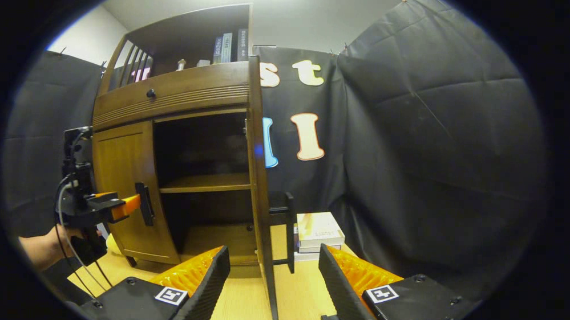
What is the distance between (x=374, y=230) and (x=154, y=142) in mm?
1071

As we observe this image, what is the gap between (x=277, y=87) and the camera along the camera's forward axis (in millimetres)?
1126

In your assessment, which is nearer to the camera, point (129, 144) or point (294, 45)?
point (129, 144)

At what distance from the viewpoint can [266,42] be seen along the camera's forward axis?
3.708 feet

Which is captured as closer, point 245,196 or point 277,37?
point 245,196

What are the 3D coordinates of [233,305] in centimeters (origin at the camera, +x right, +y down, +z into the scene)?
(-14.6, 49.2, 36.4)

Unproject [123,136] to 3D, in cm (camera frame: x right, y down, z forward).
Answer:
(-49.4, -9.5, 39.9)

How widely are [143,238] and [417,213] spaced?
1045 mm

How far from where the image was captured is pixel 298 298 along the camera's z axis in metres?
0.402

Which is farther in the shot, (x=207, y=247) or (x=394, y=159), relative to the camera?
(x=394, y=159)

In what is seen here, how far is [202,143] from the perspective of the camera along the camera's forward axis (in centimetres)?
81.4

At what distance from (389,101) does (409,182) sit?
0.432 m

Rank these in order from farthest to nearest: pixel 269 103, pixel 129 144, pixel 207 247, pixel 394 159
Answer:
pixel 269 103 > pixel 394 159 > pixel 207 247 > pixel 129 144

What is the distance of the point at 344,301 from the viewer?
6.8cm

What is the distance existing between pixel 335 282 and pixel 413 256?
31.60 inches

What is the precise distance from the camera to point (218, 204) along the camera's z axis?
859mm

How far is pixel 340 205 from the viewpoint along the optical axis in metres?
1.171

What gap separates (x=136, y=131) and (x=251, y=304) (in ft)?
2.260

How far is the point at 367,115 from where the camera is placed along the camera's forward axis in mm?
928

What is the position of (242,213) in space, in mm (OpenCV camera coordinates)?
(-214, 308, 878)

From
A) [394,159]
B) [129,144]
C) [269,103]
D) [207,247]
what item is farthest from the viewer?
[269,103]

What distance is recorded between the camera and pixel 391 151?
2.513ft

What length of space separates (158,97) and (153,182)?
0.283m
